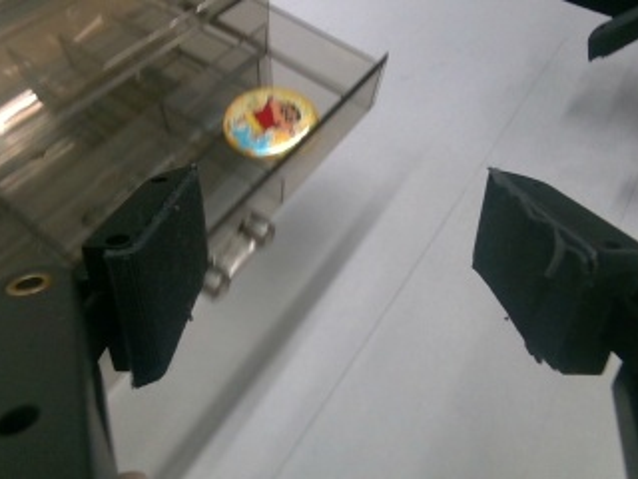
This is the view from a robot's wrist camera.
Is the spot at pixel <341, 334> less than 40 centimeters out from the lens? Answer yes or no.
yes

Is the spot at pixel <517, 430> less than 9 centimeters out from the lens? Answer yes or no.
no

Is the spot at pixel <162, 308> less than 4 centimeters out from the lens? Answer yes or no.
no

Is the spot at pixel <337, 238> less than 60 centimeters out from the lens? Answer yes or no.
yes

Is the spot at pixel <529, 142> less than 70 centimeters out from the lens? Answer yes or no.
yes

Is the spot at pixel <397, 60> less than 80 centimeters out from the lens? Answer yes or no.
yes

